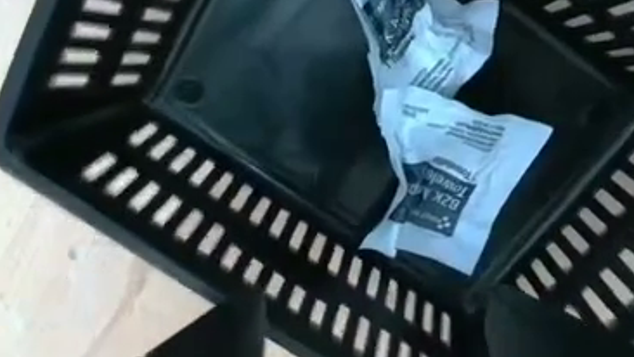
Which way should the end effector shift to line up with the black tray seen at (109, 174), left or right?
left
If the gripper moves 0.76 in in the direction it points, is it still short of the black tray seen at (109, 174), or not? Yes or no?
yes
